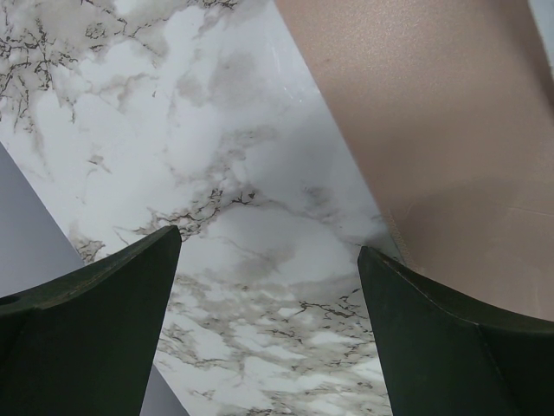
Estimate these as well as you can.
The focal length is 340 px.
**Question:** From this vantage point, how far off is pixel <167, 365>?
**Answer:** 0.283 m.

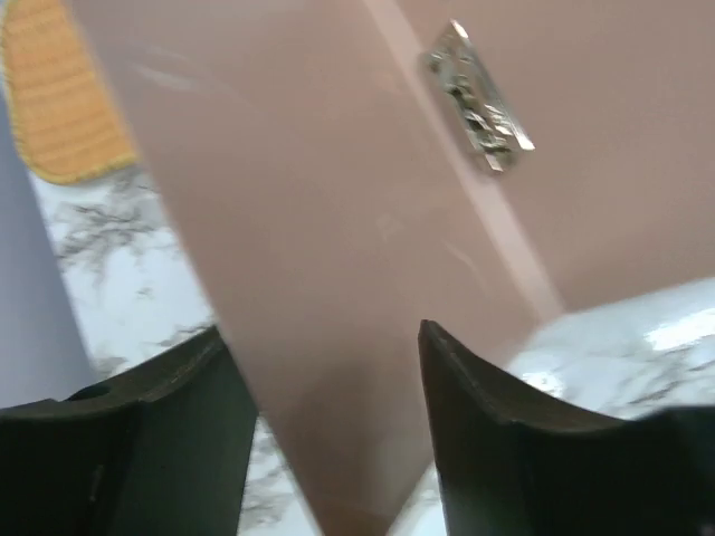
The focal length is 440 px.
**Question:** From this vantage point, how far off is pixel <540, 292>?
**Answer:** 0.289 m.

